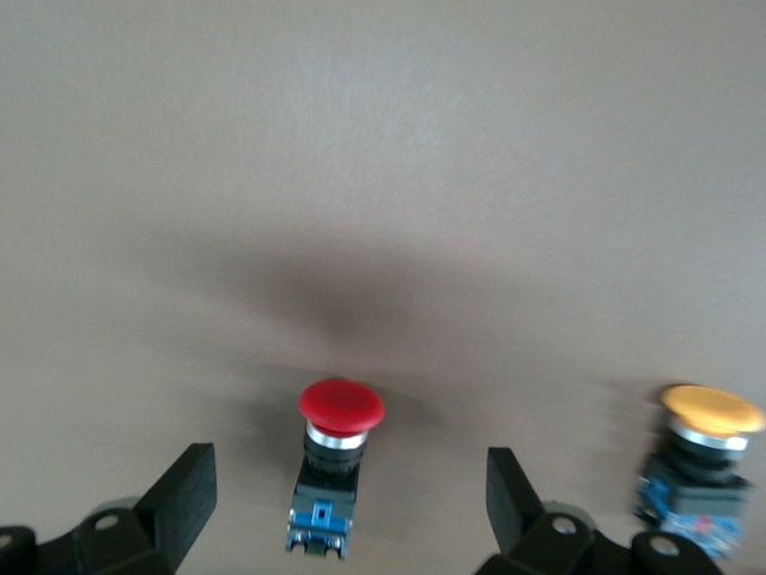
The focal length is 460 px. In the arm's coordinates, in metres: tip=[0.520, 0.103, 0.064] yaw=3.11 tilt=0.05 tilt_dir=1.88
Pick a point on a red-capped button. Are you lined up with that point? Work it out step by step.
Red-capped button: pixel (339, 410)
Where the gripper would land: (359, 406)
Offset right in the image ≈ -0.009 m
Offset up in the image ≈ -0.001 m
Image right, in the arm's axes = (cos(yaw), sin(yaw)) = (cos(3.11), sin(3.11)) = (-1.000, 0.032)
Image up, in the arm's axes = (-sin(yaw), cos(yaw)) = (-0.032, -1.000)
Move = offset right × image right + offset up × image up = -0.009 × (-1.000, 0.032) + (-0.001) × (-0.032, -1.000) = (0.009, 0.001) m
New position = tip + move = (0.520, 0.103) + (0.009, 0.001) = (0.529, 0.104) m
Length of the move = √(0.009² + 0.001²) = 0.009 m
Lined up (within 0.02 m)? 0.009 < 0.02, so yes
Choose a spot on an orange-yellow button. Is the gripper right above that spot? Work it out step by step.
Orange-yellow button: pixel (711, 415)
Where the gripper would land: (359, 406)
Offset right in the image ≈ 0.164 m
Offset up in the image ≈ -0.010 m
Image right, in the arm's axes = (cos(yaw), sin(yaw)) = (cos(3.11), sin(3.11)) = (-1.000, 0.032)
Image up, in the arm's axes = (-sin(yaw), cos(yaw)) = (-0.032, -1.000)
Move = offset right × image right + offset up × image up = 0.164 × (-1.000, 0.032) + (-0.010) × (-0.032, -1.000) = (-0.164, 0.015) m
New position = tip + move = (0.520, 0.103) + (-0.164, 0.015) = (0.356, 0.118) m
Length of the move = √((-0.164)² + 0.015²) = 0.165 m
Lined up (within 0.02 m)? 0.165 ≥ 0.02, so no
